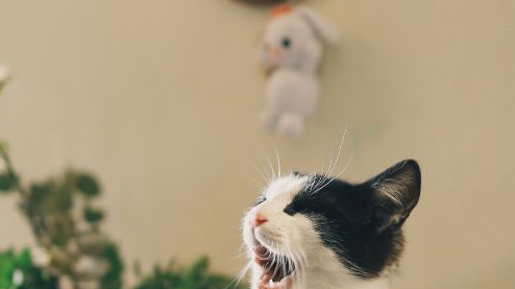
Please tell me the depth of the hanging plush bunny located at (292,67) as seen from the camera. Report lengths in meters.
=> 0.930m
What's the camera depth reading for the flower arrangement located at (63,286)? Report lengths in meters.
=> 0.993m
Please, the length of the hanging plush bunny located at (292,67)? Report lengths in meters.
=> 0.101m
